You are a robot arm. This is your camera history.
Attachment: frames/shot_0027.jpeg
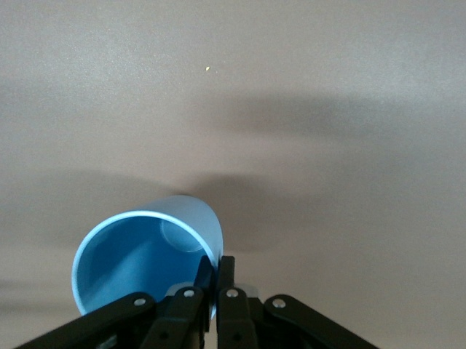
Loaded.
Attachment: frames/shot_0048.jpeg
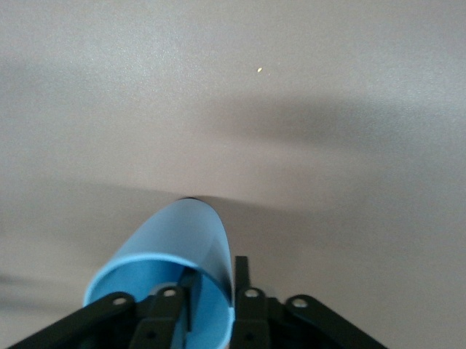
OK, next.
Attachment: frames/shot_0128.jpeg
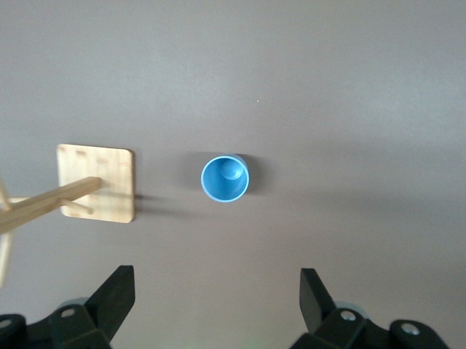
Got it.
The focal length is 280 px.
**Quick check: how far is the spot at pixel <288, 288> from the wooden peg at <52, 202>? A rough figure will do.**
486 mm

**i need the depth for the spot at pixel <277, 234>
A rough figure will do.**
589 mm

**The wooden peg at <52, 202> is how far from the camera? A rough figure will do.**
443 mm

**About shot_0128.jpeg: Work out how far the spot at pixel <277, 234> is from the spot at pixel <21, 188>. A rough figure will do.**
570 mm

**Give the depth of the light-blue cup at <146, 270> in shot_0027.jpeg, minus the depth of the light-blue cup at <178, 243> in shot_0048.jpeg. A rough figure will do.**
54 mm

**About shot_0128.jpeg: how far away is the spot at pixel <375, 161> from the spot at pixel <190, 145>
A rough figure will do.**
362 mm

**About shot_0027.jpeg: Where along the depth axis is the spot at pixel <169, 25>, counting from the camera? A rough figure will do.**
219 mm

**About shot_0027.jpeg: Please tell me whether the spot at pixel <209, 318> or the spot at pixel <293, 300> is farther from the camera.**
the spot at pixel <209, 318>

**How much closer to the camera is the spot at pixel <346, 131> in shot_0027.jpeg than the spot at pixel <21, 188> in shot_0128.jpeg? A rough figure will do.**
368 mm

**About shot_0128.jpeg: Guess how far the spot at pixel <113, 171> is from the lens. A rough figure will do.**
582 mm

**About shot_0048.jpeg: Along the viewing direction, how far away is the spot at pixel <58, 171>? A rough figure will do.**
231 mm

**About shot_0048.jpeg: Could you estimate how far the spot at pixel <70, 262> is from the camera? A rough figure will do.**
257 mm

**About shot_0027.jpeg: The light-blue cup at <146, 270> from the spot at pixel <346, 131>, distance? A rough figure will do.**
202 mm

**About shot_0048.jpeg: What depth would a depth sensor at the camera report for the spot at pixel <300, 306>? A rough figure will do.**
107 mm

